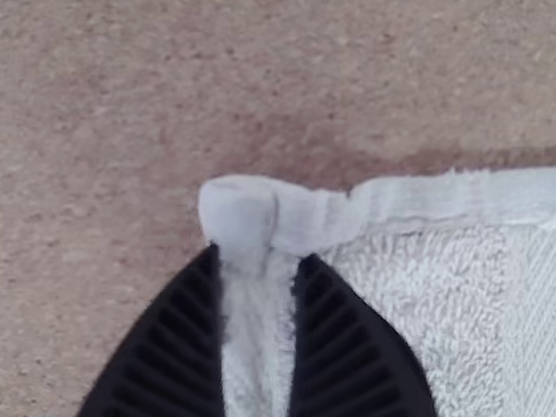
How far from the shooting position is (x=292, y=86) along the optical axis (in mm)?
119

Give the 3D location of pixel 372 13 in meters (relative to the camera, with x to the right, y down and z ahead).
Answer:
(0.016, -0.032, 0.118)

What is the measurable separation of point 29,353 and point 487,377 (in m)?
0.085

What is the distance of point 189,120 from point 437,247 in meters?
0.048

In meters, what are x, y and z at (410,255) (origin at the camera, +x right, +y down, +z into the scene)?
(0.023, 0.008, 0.127)

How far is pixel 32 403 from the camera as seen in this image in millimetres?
126

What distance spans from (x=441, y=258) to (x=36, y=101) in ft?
0.246

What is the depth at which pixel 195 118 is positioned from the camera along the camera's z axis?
0.119 m

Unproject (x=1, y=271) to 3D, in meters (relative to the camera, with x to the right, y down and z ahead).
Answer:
(-0.049, 0.011, 0.121)

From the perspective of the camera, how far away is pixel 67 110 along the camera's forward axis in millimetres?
118

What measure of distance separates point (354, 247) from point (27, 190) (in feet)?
0.188

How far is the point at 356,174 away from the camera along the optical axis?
0.122 metres

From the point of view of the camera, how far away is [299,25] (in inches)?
4.62

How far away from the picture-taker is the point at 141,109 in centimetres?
11.8

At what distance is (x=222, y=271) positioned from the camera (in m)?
0.125

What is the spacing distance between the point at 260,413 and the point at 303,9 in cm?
7.1

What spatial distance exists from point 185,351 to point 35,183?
0.038 m

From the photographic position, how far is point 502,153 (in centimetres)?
12.3
